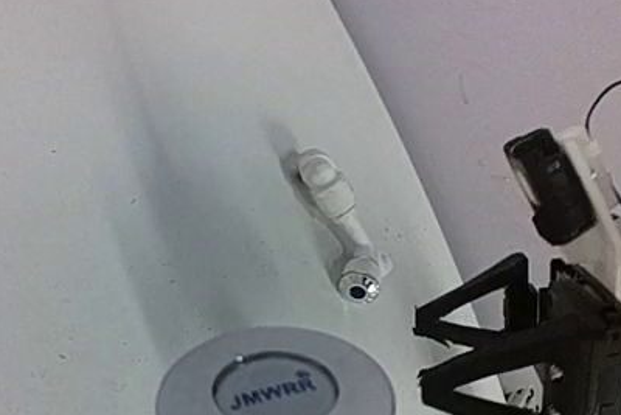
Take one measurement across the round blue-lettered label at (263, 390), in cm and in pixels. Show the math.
Actual span: about 1.7 cm
Edge pixels: (215, 390), (337, 390)
Apparent span = 337 - 215 = 122 px
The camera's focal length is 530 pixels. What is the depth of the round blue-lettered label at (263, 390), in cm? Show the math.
Distance = focal length * actual span / apparent span = 530 * 1.7 / 122 = 7.4 cm
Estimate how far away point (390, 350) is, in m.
0.528
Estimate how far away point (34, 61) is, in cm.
33.2
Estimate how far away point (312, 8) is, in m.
0.681
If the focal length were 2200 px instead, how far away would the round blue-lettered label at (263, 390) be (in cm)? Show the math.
Distance = focal length * actual span / apparent span = 2200 * 1.7 / 122 = 30.7 cm
